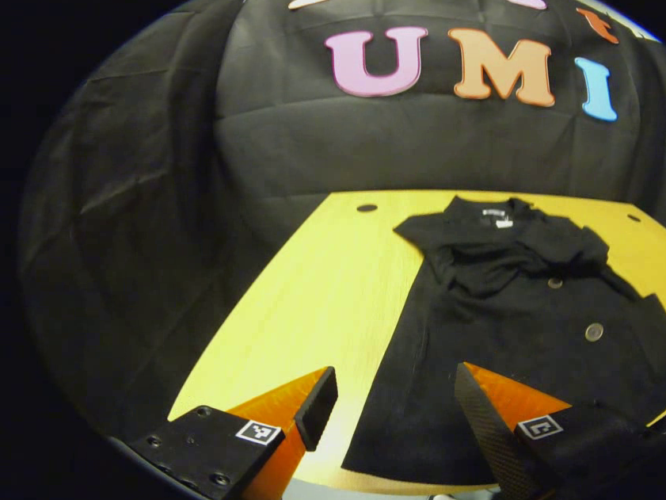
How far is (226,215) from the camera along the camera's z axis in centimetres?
88.6

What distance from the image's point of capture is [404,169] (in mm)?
697

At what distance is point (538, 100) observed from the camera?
0.410 meters

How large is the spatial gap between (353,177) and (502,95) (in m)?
0.544

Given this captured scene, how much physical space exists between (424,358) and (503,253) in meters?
0.185

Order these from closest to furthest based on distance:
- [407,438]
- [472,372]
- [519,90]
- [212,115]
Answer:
[472,372] < [407,438] < [519,90] < [212,115]

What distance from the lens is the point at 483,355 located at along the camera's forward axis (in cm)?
18.1

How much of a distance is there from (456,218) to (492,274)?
20.5 cm

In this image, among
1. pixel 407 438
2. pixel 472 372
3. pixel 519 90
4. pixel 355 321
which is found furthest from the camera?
pixel 519 90

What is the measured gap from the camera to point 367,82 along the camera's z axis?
569 millimetres

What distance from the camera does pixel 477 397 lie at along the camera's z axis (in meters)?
0.080

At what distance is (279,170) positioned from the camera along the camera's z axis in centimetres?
80.7

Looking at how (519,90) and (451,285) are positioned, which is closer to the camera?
(451,285)

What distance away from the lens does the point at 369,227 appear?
51.5cm

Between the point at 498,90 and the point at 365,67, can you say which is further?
the point at 365,67

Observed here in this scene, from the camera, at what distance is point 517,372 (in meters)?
0.150

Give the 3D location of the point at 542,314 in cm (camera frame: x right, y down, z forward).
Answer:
(21.6, 8.0, 18.7)

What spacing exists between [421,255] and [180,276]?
0.629 meters

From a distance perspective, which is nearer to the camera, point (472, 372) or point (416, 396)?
point (472, 372)

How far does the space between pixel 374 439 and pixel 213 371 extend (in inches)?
8.18

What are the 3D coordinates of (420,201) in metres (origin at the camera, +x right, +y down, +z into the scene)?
(0.223, -0.144, 0.610)

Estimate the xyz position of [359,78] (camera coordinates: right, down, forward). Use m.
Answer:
(0.040, -0.565, 0.567)

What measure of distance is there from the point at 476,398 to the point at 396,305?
216mm
